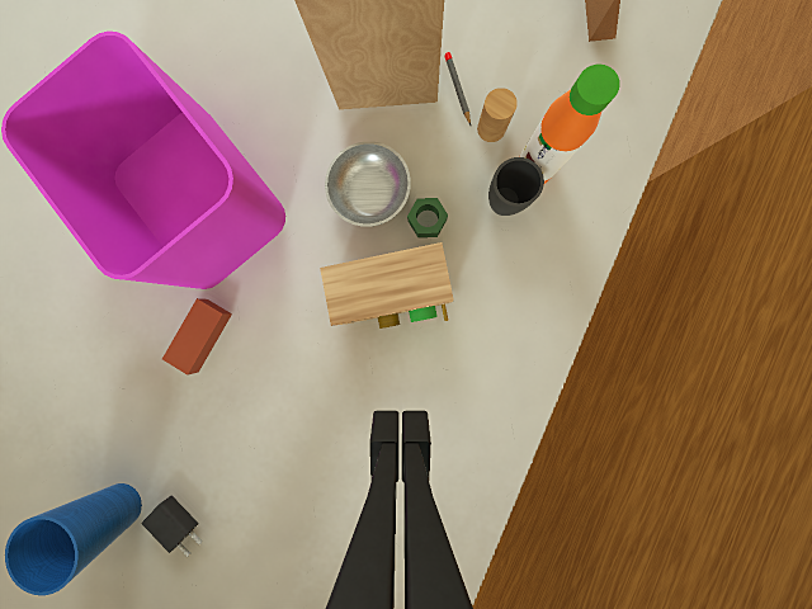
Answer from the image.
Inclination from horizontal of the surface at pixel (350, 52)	90 deg
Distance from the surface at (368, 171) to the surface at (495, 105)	14.9 centimetres
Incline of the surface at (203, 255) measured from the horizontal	90 deg
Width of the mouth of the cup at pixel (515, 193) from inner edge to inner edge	4.2 centimetres
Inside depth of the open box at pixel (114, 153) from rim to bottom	10.4 centimetres
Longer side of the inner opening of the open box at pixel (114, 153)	18.5 centimetres
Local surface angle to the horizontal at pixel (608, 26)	90 deg
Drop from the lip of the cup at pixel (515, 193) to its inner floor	5.2 centimetres
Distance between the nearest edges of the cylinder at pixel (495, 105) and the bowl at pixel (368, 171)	9.3 centimetres
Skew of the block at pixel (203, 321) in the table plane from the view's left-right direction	60 deg
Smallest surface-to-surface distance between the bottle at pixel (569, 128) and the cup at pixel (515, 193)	0.5 centimetres
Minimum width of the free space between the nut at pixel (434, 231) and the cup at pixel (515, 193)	4.6 centimetres
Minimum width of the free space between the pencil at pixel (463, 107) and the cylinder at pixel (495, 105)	0.8 centimetres
